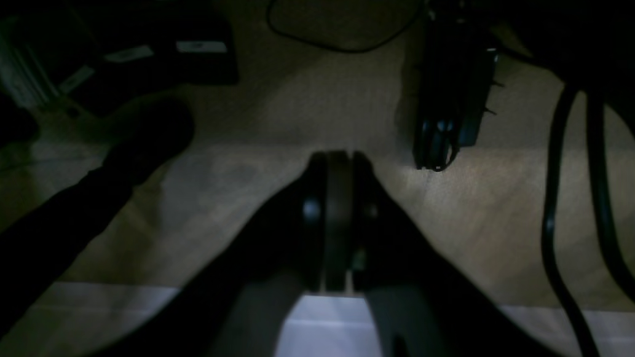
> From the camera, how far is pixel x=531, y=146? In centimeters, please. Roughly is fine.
approximately 58 cm
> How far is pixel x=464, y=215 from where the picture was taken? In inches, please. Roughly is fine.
approximately 27 in
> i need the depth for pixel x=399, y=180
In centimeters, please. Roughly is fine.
approximately 65 cm
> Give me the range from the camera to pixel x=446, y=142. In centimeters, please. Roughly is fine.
approximately 55 cm
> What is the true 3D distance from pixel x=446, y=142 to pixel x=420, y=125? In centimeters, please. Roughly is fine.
approximately 5 cm
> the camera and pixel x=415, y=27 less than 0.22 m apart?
nope
